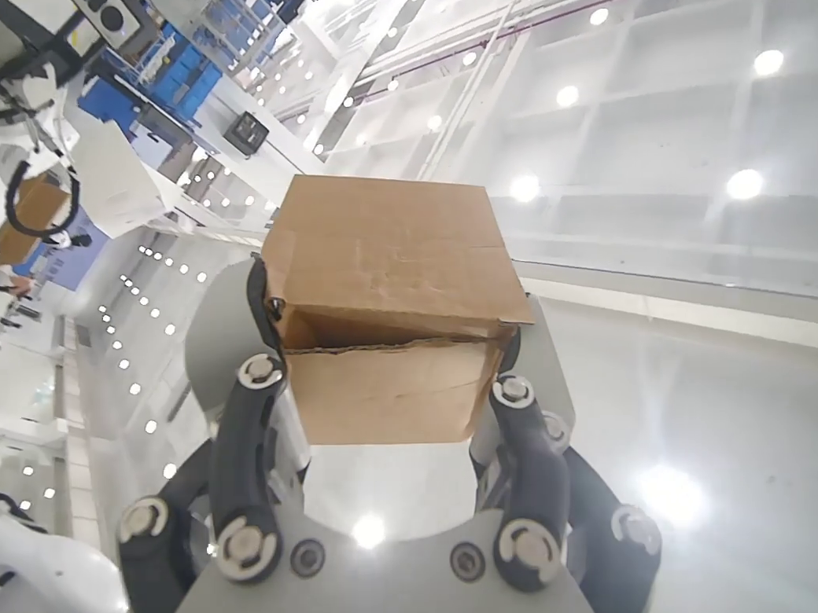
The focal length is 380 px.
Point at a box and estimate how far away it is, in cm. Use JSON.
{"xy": [396, 284], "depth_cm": 10.9}
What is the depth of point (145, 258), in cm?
1000.2
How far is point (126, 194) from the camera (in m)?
1.05
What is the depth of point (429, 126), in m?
8.02
